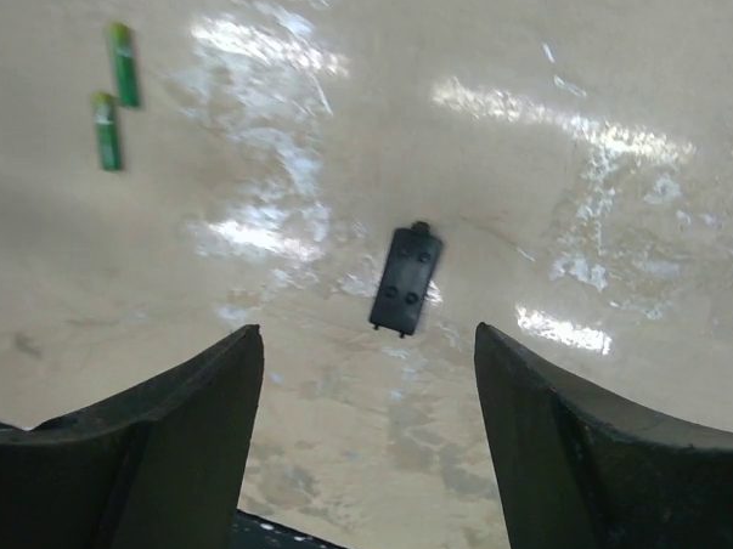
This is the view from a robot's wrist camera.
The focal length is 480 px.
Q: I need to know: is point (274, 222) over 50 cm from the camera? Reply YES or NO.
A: NO
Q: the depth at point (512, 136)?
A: 24.1 cm
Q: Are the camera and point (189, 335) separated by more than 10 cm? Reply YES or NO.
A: YES
